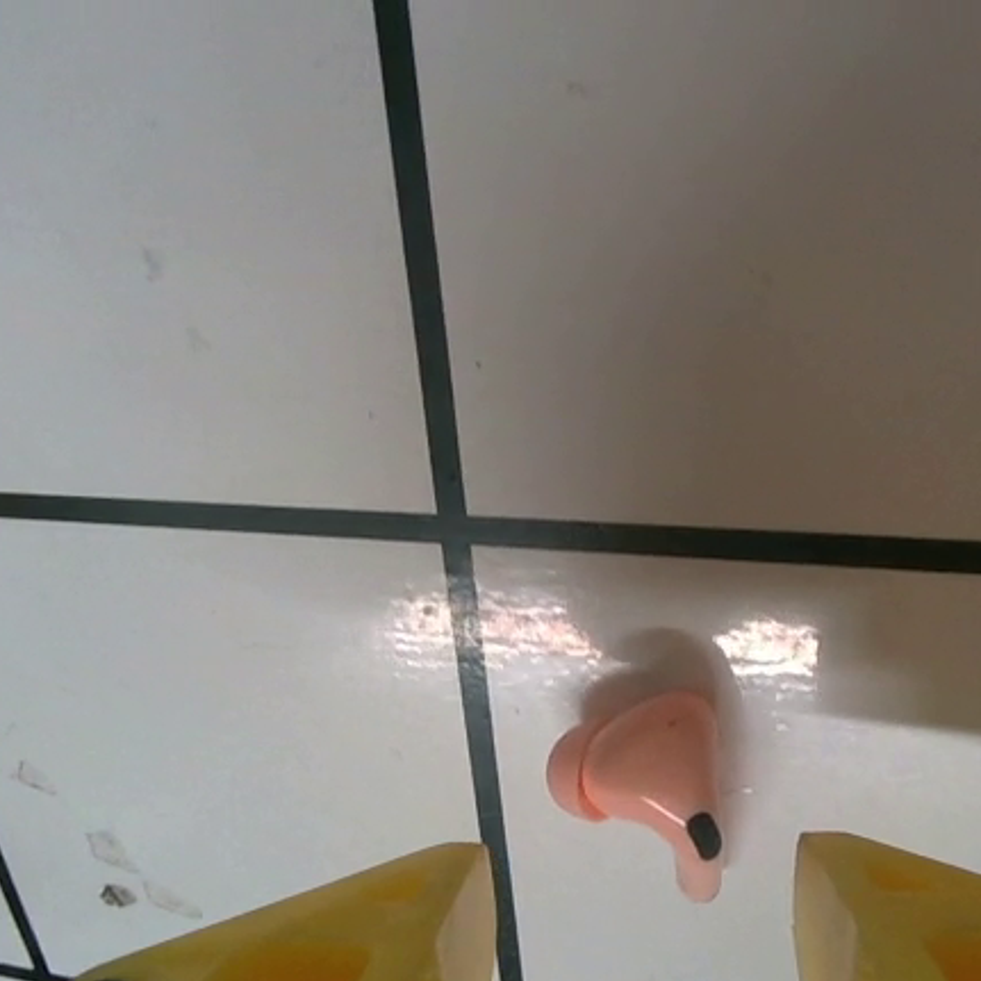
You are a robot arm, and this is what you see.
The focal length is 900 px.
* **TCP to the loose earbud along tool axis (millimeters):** 15
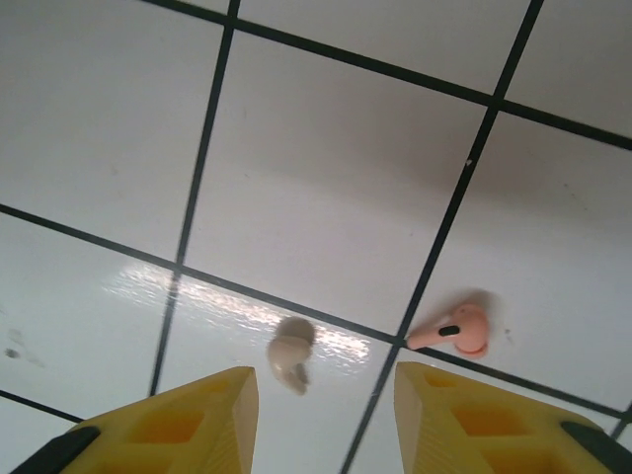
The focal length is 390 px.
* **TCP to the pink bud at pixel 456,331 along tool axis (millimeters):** 48
